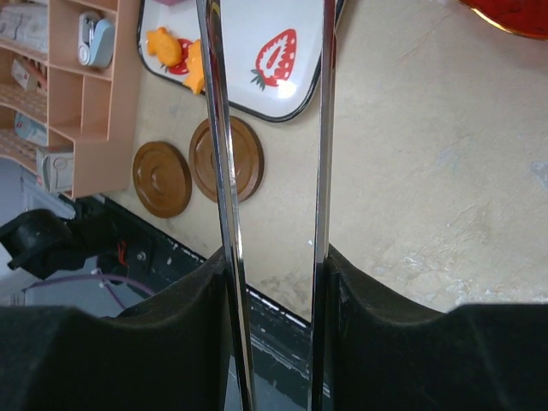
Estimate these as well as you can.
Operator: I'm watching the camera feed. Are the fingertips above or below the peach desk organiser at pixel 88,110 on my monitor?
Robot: below
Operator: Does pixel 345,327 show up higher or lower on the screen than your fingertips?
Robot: lower
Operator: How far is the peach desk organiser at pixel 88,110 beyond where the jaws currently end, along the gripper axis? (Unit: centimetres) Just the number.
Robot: 30.9
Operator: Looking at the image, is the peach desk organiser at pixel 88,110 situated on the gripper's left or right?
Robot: left
